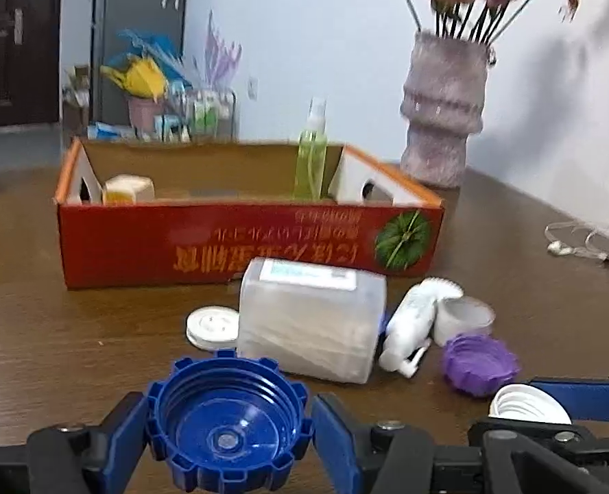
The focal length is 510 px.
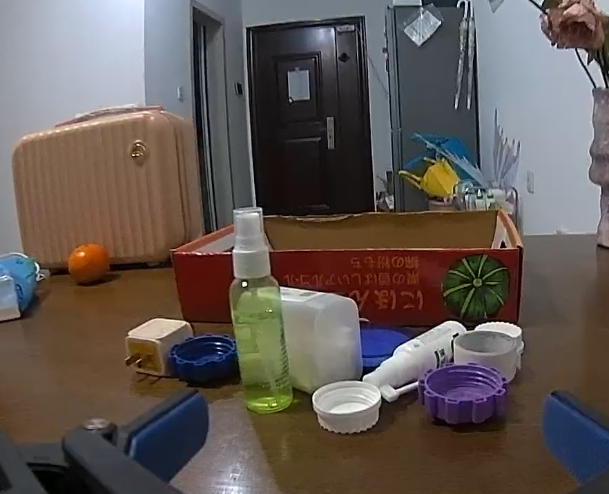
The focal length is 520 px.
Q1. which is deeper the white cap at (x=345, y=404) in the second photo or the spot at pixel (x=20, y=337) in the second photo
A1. spot at pixel (x=20, y=337) in the second photo

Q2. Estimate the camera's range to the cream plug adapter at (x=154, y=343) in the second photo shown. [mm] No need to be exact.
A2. 381

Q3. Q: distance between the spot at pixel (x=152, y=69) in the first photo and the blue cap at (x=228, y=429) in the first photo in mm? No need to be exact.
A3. 2759

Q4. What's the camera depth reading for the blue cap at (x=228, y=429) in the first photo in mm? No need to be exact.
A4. 139

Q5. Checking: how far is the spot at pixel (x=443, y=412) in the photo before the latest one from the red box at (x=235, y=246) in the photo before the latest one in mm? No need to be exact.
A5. 201

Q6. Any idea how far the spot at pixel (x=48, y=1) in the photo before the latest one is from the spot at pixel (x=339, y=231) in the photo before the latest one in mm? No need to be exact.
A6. 4671

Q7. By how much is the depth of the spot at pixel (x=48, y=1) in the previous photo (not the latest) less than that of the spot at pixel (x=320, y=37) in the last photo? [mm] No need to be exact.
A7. 968

